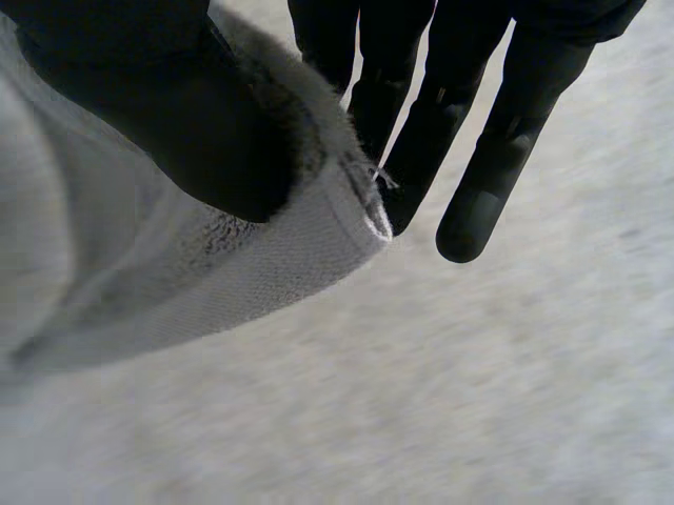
At what distance from the camera does the spot at (357, 371) appear, in centimetres? A rough figure will do. Don't use digits. fifty-one centimetres
Is it the case that the spot at (650, 134) lies farther from the camera than the spot at (320, 328)? (Y/N) Y
From this vantage point, how far off is the spot at (516, 234), in centimetres? A rough figure will do. Don't use digits. fifty-seven centimetres
what is distance between the spot at (357, 371) and the spot at (320, 328)
(Unit: centimetres) A rough figure will do. Don't use digits. seven centimetres
I need to know: is the spot at (589, 325) over 90 centimetres from the camera? (Y/N) N
How far off is the spot at (513, 225) from whoever took this picture, in centimetres? A rough figure will do. Don't use digits. fifty-seven centimetres
